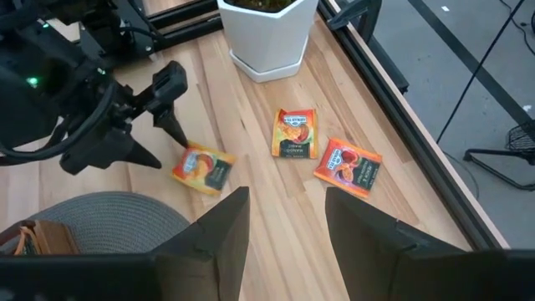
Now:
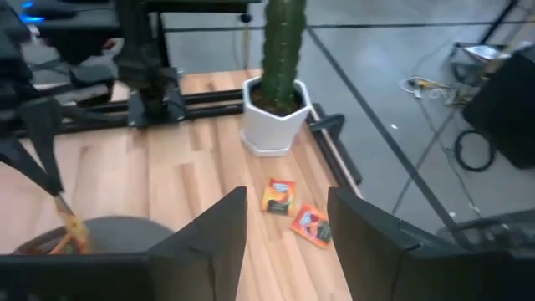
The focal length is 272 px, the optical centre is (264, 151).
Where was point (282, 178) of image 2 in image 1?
[297, 107]
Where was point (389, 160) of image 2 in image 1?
[441, 55]
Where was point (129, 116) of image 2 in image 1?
[88, 60]
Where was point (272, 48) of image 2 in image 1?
out of view
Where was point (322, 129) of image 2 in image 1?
[347, 24]
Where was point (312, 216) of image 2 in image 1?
[344, 154]
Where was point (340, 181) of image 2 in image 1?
[380, 95]
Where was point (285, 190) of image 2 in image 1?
[302, 123]
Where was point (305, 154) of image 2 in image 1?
[326, 66]
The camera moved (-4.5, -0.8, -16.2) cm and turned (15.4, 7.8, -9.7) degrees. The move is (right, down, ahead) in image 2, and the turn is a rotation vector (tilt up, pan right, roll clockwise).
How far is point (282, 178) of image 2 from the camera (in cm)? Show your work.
Same point in image 1: (297, 107)
Lens distortion: small
Corrected for the turn = (297, 107) rotated by (-15.4, -7.8, 9.7) degrees = (260, 183)
Shift in x = 260 - 282 = -22 px
Pixels from centre = 260 - 264 = -4 px
Depth = (focal length * move right - pixels from centre * move ahead) / shift = (272 * (-4.5) - (-4) * (-16.2)) / (-22) = (-1224 - 64.8) / (-22) = -1288.8 / (-22) = 58.6 cm
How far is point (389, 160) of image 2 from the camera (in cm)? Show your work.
Same point in image 1: (441, 55)
Lens distortion: small
Corrected for the turn = (441, 55) rotated by (-15.4, -7.8, 9.7) degrees = (393, 160)
Shift in x = 393 - 389 = 4 px, too small to triangulate
Estimated depth ~ 177.5 cm
